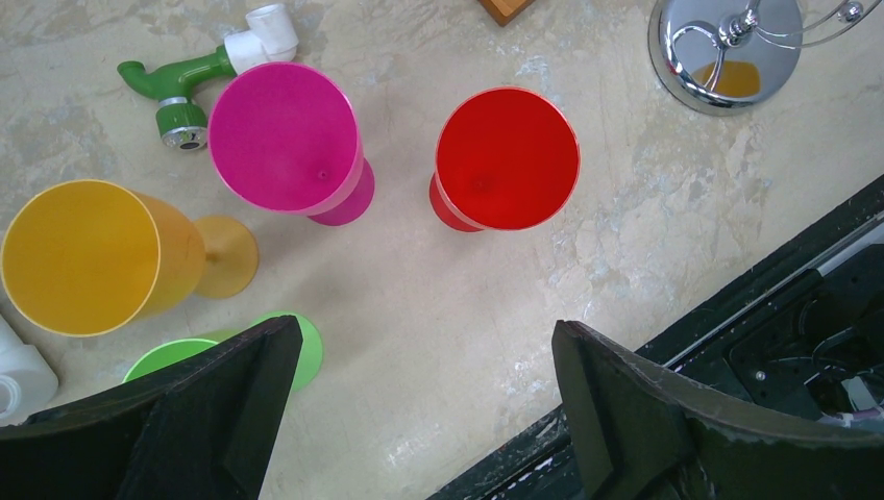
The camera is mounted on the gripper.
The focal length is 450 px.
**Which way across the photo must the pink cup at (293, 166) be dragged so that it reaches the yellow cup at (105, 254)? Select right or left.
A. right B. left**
B. left

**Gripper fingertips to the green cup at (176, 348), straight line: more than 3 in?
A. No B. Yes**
B. Yes

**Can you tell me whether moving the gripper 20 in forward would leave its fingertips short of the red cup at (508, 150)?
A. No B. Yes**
A. No

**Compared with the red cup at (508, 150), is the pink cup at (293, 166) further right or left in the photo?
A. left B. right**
A. left

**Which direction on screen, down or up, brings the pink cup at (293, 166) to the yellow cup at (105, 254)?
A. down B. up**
A. down

